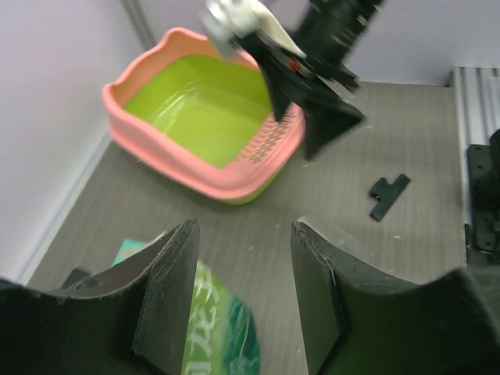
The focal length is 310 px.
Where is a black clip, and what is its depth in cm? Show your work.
Location: (386, 193)
Opposite edges: (373, 185), (394, 201)
Apparent span = √((394 − 373)² + (201 − 185)²) = 26 px
Actual span ≈ 4.3 cm
Distance from the camera = focal length × actual span ÷ apparent span = 310 × 4.3 ÷ 26 = 51.3 cm
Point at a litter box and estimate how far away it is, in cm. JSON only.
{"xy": [190, 111], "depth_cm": 69.6}
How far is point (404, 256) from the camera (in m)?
0.472
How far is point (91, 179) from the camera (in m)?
0.639
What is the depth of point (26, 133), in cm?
54.1
